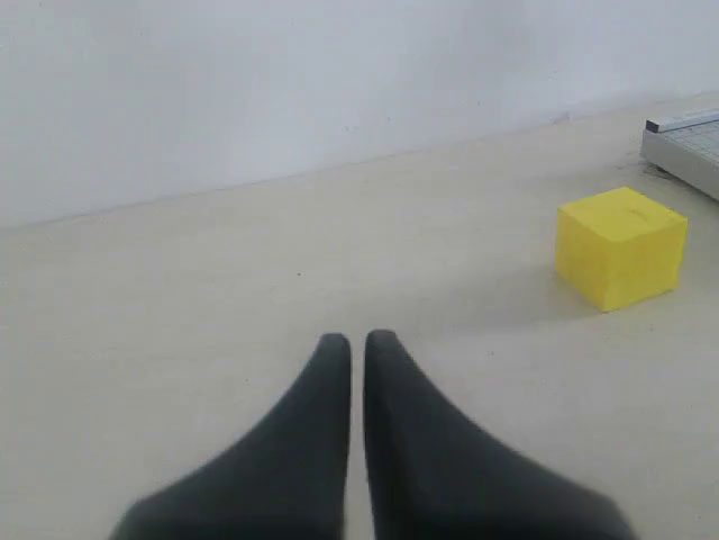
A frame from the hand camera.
Which object has the greater depth, the spot at pixel (x=284, y=26) or the spot at pixel (x=160, y=384)? spot at pixel (x=284, y=26)
Can you tell how far the spot at pixel (x=100, y=26) is from the camera (cm)? Number only. 54.4
Distance of the spot at pixel (x=569, y=70) from the lens (cm)? Number only. 67.1
